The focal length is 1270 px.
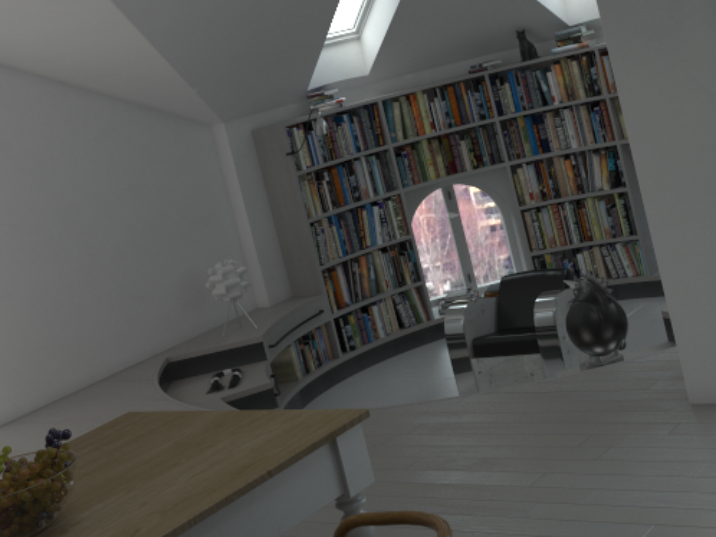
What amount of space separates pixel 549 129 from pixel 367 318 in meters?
2.13

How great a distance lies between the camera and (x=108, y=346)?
8.91 metres

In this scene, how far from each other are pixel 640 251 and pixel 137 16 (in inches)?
185

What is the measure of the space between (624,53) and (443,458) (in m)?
1.87

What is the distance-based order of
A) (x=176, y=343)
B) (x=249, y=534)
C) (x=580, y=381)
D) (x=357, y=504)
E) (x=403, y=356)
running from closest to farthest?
(x=249, y=534), (x=357, y=504), (x=580, y=381), (x=176, y=343), (x=403, y=356)

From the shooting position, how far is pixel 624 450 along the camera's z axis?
5.11 meters

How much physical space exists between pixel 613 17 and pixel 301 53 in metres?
4.74

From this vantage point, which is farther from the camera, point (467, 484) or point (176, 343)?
point (176, 343)

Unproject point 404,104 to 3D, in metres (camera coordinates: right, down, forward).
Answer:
(0.38, -1.34, 10.35)

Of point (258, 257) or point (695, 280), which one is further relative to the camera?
point (258, 257)

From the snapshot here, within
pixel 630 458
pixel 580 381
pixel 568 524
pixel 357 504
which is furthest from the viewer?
pixel 580 381

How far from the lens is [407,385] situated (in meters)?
9.47

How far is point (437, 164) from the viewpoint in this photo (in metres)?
10.5

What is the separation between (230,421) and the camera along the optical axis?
3.81m

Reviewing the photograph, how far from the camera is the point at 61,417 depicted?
8038 mm

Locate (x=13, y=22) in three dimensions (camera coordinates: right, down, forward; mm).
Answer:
(-2070, -1476, 7527)

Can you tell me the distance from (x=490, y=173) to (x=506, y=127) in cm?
42

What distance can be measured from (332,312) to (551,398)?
13.9 feet

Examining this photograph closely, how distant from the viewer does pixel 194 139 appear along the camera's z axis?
9668 mm

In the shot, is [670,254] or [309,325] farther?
[309,325]

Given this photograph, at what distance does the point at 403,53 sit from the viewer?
10.3 m

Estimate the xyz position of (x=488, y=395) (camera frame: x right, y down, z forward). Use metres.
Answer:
(0.63, 0.61, 6.27)

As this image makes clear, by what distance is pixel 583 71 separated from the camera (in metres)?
10.1
